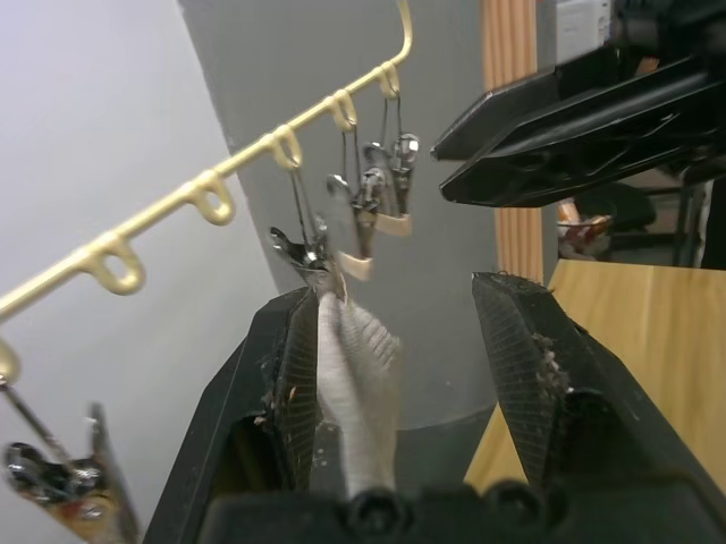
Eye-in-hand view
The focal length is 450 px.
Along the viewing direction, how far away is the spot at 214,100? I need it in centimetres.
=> 88.5cm.
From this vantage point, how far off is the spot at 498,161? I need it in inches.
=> 4.8in.
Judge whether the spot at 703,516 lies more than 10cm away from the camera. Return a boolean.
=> False
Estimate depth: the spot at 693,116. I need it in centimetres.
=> 10.5cm.
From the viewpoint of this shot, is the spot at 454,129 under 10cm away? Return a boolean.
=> False
